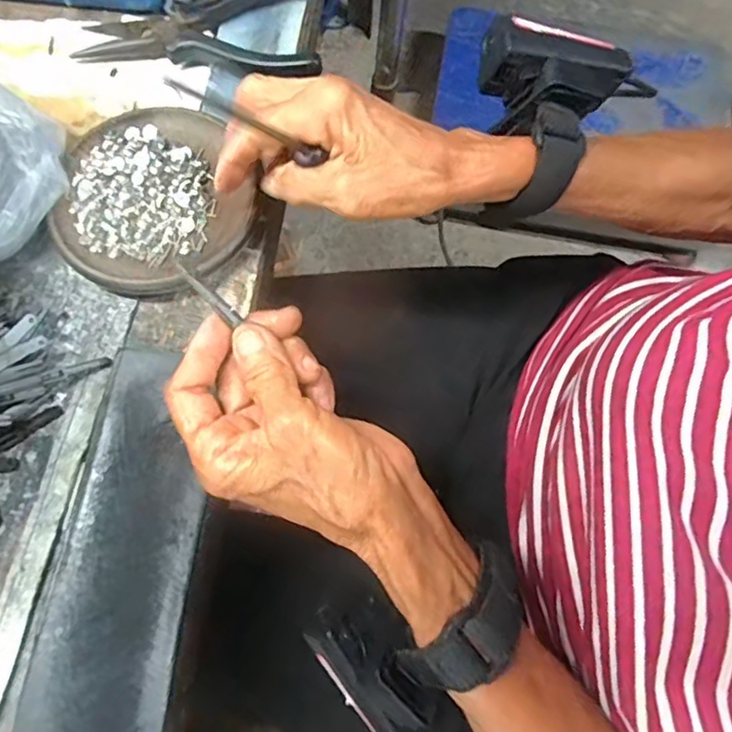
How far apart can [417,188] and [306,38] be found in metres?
0.183

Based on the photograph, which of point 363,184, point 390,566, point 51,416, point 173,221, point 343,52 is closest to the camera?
point 390,566

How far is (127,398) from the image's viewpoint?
28.6cm

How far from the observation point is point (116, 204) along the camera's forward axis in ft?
1.035

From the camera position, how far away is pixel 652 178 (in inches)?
11.88

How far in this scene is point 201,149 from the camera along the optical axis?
1.089 ft

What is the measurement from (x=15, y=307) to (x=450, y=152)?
23.7cm

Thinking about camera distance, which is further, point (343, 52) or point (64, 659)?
point (343, 52)

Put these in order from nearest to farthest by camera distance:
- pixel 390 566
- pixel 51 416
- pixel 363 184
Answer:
pixel 390 566 < pixel 363 184 < pixel 51 416

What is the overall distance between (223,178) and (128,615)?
202mm

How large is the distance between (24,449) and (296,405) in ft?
0.501

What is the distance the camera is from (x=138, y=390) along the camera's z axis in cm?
28.7

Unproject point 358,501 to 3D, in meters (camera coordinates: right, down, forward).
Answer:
(-0.003, 0.050, 0.225)

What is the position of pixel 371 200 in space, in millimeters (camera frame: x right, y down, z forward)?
(2, -74, 264)

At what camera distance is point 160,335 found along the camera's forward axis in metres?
0.308

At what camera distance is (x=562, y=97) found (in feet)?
0.932

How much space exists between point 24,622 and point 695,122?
117.2 centimetres

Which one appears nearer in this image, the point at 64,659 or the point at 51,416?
the point at 64,659

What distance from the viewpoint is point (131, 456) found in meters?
0.277

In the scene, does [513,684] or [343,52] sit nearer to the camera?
[513,684]

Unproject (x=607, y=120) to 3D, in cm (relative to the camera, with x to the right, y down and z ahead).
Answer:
(41.2, -42.0, 101.8)

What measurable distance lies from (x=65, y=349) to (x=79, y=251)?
0.052m

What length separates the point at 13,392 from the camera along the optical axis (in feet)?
0.907
